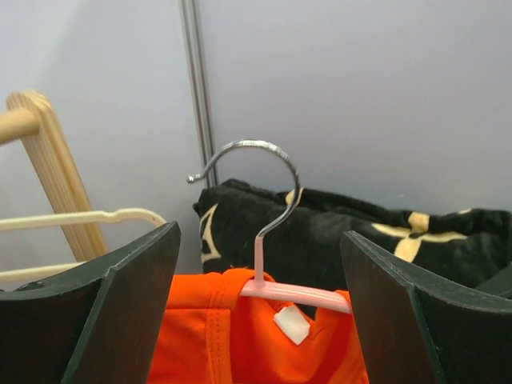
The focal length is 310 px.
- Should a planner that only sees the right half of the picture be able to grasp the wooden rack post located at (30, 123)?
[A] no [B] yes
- [A]
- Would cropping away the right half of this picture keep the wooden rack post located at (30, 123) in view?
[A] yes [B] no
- [A]
